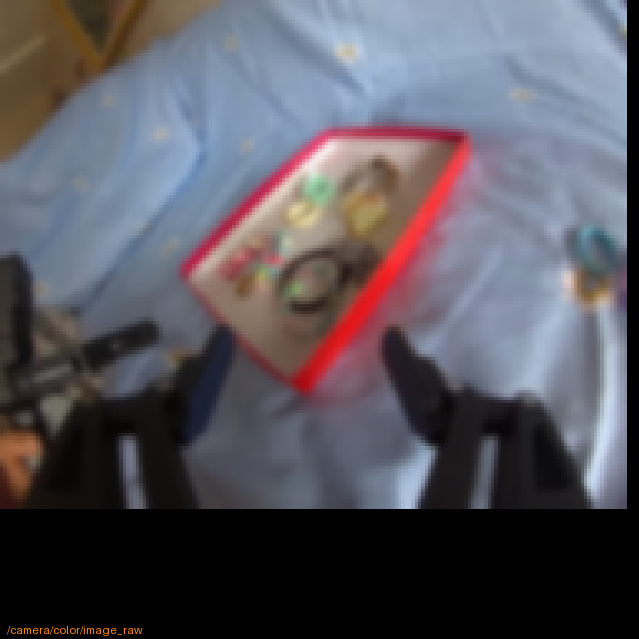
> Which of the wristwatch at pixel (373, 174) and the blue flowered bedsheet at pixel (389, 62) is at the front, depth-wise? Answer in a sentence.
It's the wristwatch.
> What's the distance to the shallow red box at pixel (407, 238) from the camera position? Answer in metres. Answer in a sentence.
I'd estimate 0.187 meters.
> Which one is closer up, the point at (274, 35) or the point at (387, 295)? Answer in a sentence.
I'd say the point at (387, 295).
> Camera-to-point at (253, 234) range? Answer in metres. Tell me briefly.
About 0.321 meters.
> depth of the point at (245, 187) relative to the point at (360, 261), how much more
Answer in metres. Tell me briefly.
0.262 meters.
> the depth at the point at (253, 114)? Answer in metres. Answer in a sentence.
The camera is 0.608 meters from the point at (253, 114).
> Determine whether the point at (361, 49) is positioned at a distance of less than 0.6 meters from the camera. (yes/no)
yes
